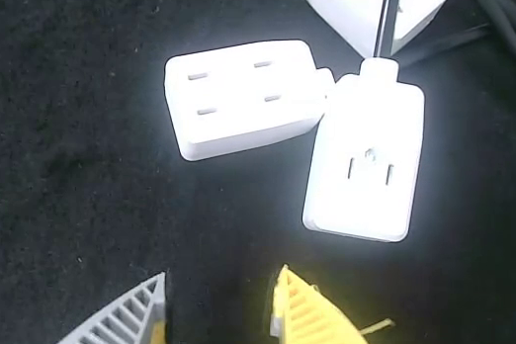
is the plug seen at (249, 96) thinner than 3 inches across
yes
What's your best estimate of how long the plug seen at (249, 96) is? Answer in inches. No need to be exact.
2 inches
